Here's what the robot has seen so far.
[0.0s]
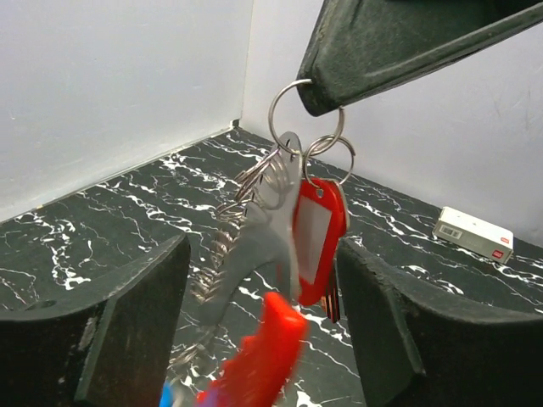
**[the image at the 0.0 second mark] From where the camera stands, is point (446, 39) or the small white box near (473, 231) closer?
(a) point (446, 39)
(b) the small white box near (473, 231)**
a

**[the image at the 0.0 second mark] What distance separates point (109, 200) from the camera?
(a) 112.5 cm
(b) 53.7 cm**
b

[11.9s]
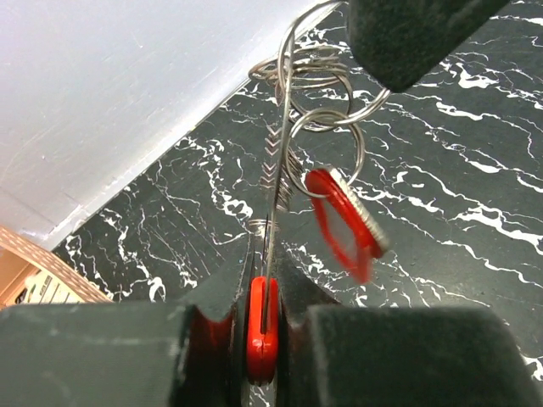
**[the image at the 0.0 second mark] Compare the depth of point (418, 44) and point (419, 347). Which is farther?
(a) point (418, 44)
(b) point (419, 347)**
a

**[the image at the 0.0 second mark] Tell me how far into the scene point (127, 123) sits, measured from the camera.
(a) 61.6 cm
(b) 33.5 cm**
a

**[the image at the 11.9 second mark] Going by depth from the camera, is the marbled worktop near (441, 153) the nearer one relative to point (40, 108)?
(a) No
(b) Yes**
b

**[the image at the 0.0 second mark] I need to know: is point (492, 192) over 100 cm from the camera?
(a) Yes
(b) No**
b

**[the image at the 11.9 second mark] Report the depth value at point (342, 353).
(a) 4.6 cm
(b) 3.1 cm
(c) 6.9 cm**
b

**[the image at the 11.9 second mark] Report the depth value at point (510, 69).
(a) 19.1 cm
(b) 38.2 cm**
b

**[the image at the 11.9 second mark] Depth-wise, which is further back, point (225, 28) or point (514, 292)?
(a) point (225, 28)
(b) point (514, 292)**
a

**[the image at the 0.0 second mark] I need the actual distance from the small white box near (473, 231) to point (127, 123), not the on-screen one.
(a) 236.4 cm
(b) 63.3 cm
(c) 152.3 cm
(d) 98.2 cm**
b

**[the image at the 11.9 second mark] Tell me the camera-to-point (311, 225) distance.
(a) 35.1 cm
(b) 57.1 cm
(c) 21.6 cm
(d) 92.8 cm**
a

